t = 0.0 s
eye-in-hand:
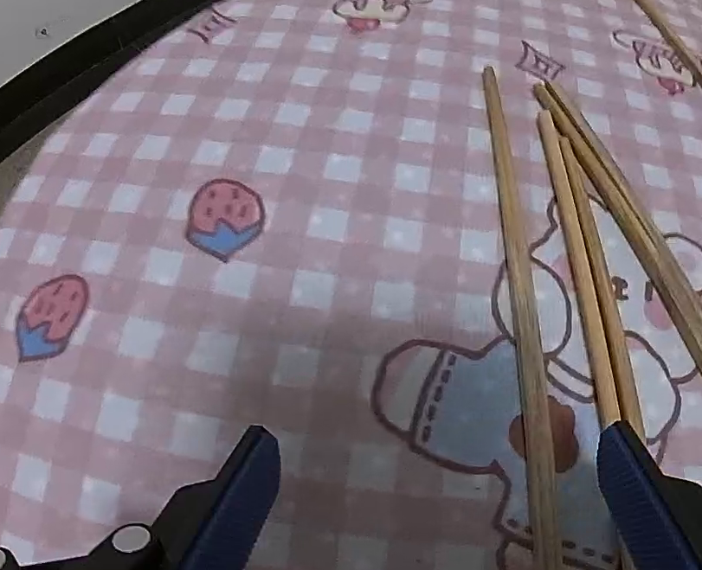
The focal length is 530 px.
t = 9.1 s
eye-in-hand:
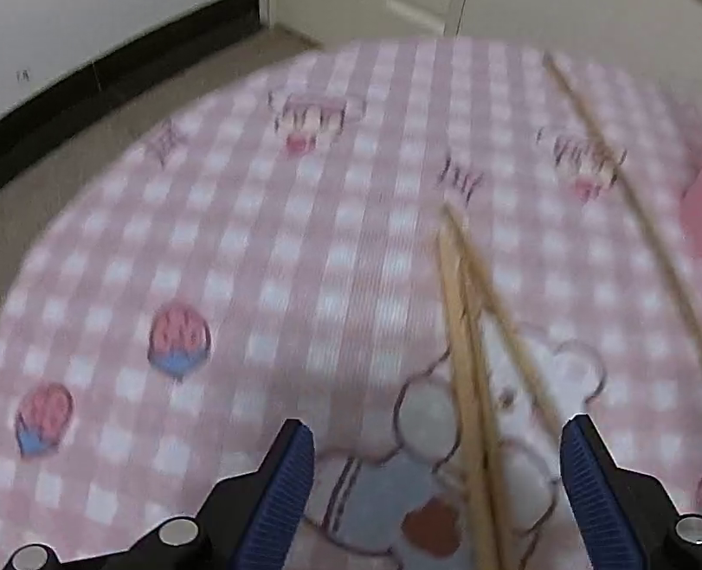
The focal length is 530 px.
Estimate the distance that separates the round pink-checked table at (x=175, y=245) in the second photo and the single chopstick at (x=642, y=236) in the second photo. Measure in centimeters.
22.8 cm

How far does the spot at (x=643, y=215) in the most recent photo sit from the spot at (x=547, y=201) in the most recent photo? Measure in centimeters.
5.7 cm

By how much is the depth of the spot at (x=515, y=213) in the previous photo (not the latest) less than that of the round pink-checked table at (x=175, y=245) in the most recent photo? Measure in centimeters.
5.8 cm

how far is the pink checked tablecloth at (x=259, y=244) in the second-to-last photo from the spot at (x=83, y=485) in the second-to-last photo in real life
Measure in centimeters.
9.0 cm

